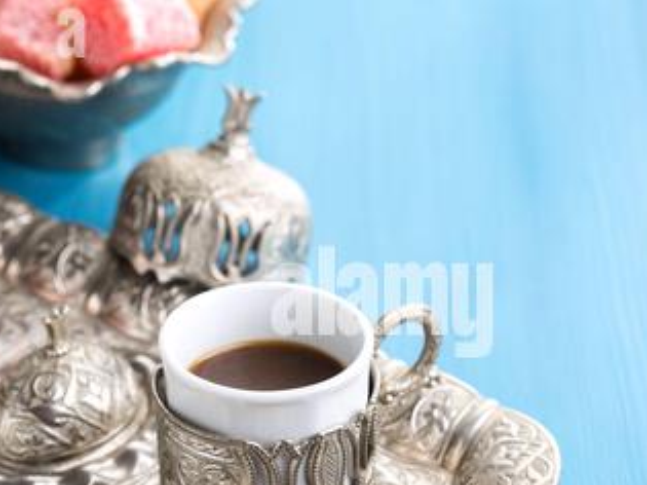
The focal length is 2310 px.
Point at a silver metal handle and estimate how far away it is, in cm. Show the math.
Position in the image: (426, 354)
Edge pixels: (401, 395), (417, 305)
Size in pixels = √((417 − 401)² + (395 − 305)²) = 91 px
True size ≈ 2.7 cm
Depth = focal length × true size ÷ size in pixels = 2310 × 2.7 ÷ 91 = 68.5 cm
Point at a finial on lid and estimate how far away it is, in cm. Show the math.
Position in the image: (237, 118)
Edge pixels: (226, 151), (245, 89)
Size in pixels = √((245 − 226)² + (151 − 89)²) = 65 px
True size ≈ 2.1 cm
Depth = focal length × true size ÷ size in pixels = 2310 × 2.1 ÷ 65 = 74.6 cm
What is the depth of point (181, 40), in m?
0.787
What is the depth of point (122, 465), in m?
0.694
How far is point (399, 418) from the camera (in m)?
0.707
